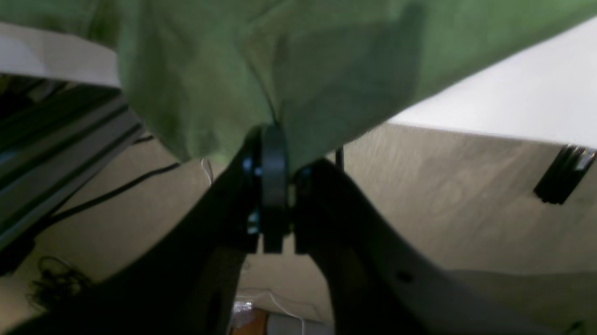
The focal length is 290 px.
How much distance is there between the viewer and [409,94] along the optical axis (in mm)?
117

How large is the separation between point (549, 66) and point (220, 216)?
127mm

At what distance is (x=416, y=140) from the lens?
0.841 meters

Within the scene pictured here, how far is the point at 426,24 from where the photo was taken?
10.2 centimetres

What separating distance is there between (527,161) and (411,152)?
31.2 centimetres

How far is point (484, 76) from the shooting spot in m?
0.115

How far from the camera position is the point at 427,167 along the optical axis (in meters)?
0.883

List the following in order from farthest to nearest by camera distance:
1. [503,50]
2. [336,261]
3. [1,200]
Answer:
[1,200], [503,50], [336,261]

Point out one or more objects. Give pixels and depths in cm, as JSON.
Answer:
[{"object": "table", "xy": [527, 101], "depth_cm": 11.8}]

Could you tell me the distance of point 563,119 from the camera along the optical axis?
12.0cm

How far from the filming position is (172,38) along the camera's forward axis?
0.114 metres

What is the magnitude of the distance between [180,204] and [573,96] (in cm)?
109.9

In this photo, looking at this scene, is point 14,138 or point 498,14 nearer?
point 498,14

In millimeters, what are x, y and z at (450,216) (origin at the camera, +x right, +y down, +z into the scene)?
(489, 160, 970)

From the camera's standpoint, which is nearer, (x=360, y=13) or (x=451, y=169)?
(x=360, y=13)

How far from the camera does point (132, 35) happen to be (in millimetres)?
117

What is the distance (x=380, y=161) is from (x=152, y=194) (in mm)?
805

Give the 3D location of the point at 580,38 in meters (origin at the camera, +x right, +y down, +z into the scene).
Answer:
(0.097, -0.044, 0.105)
